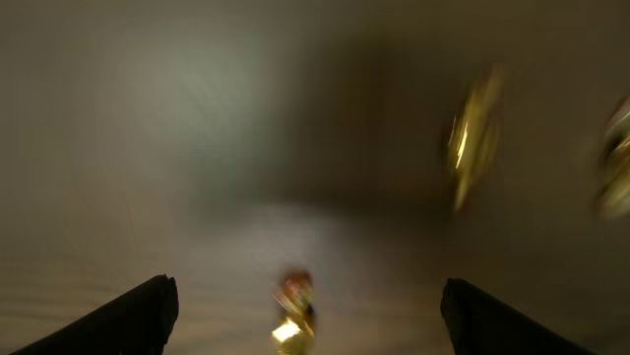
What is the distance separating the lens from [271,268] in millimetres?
163

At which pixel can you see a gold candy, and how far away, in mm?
[293,315], 170 mm

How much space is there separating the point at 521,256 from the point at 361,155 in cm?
9.9

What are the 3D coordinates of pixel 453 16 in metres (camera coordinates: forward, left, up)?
(0.135, -0.059, 0.069)

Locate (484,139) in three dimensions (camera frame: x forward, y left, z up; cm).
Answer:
(14.7, -7.9, 1.9)

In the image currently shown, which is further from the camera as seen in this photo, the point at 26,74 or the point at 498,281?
the point at 498,281

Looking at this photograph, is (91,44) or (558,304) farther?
(558,304)

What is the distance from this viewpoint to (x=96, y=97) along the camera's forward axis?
14.2 cm

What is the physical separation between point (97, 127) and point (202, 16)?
0.07 meters

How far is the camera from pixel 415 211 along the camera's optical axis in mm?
156

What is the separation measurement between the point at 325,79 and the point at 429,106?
0.05 metres

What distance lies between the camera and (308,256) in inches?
6.37

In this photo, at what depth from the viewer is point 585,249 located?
0.533ft

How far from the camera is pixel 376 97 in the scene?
0.14m

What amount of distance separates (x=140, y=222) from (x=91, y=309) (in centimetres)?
5.9

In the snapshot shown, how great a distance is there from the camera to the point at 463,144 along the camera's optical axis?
146mm

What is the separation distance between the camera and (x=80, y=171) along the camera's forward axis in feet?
0.49
